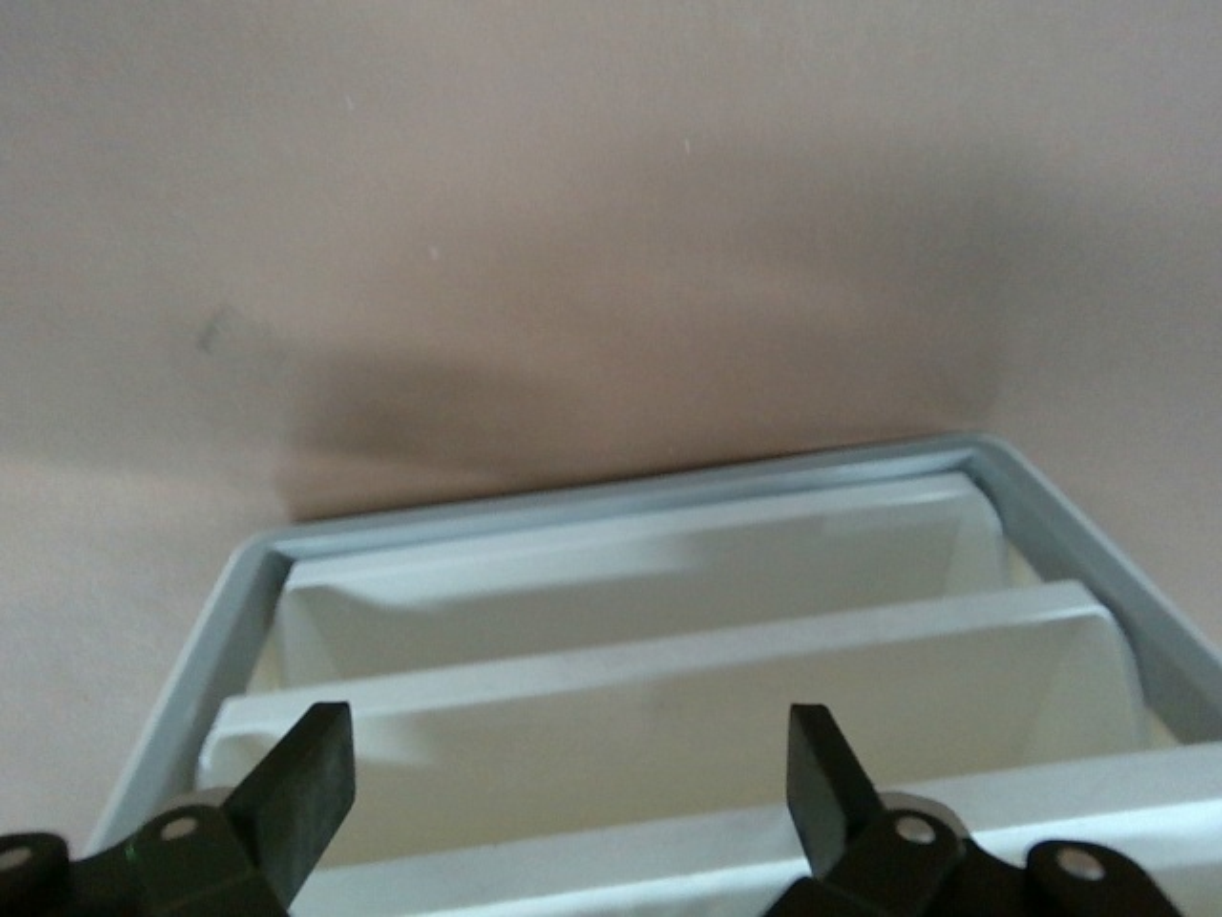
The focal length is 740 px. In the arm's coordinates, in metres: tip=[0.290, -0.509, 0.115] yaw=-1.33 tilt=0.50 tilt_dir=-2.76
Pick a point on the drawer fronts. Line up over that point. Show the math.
Drawer fronts: at (652, 709)
Where the gripper would land: (559, 447)
Error right in the picture ≈ 0.023 m
Error up in the picture ≈ -0.031 m
Picture right, in the arm's axes = (cos(yaw), sin(yaw)) = (cos(-1.33), sin(-1.33)) = (0.238, -0.971)
Picture up, in the arm's axes = (-sin(yaw), cos(yaw)) = (0.971, 0.238)
Move = error right × picture right + error up × picture up = 0.023 × (0.238, -0.971) + (-0.031) × (0.971, 0.238) = (-0.025, -0.030) m
New position = tip + move = (0.290, -0.509) + (-0.025, -0.030) = (0.265, -0.539) m
Length of the move = √((-0.025)² + (-0.030)²) = 0.039 m
Lined up before moving (within 0.02 m)? 0.039 ≥ 0.02, so no
